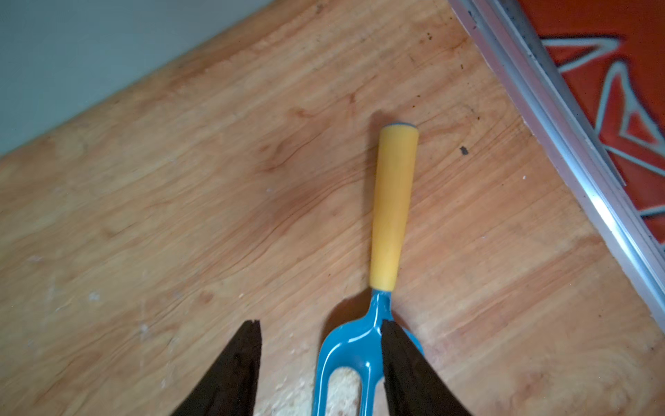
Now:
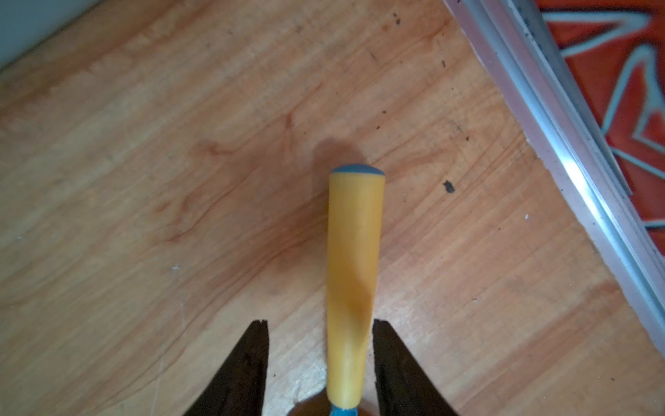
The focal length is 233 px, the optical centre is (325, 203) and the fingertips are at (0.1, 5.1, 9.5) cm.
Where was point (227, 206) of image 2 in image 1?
[307, 151]
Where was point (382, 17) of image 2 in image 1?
[419, 35]
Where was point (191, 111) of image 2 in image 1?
[289, 88]
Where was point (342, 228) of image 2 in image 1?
[388, 163]
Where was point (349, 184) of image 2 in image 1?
[395, 132]
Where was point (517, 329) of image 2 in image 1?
[517, 264]
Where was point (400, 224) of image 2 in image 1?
[427, 174]
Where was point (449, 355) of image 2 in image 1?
[461, 277]
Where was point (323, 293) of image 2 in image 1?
[368, 218]
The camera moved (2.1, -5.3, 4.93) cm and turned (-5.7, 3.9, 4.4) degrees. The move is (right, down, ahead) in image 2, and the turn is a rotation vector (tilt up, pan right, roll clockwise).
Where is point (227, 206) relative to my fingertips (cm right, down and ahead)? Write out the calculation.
Match in image 1: (307, 151)
Lens distortion: small
Corrected for the turn = (307, 151) rotated by (5.7, -3.9, -4.4) degrees = (285, 128)
Disparity in y = 128 - 206 = -78 px
Pixels from centre = 128 - 203 = -75 px
Depth = (focal length × move down - pixels from centre × move ahead) / disparity = (233 × (-5.3) - (-75) × 4.93) / (-78) = (-1234.9 - (-369.75)) / (-78) = -865.15 / (-78) = 11.1 cm
Right of the camera = (x - centre x) × depth / focal length = (227 - 325) × 11.1 / 233 = -4.7 cm
Down from the camera = (y - centre y) × depth / focal length = (206 - 203) × 11.1 / 233 = 0.1 cm
Offset = (right, down, depth) - fingertips = (-4.7, 0.1, 11.1) - (0.1, 5.1, 9.5) = (-4.8, -5.0, 1.6) cm
If I closed now, would that point be between the fingertips? no
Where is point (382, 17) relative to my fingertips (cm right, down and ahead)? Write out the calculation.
Match in image 1: (419, 35)
Lens distortion: small, but non-square pixels can throw off triangulation
Depth by eye ≈ 12.2 cm
Right of the camera ≈ 3.0 cm
Down from the camera ≈ -9.0 cm
Offset = (right, down, depth) - fingertips = (3.0, -9.0, 12.2) - (0.1, 5.1, 9.5) = (2.9, -14.1, 2.7) cm
If I closed now, would that point be between the fingertips? no
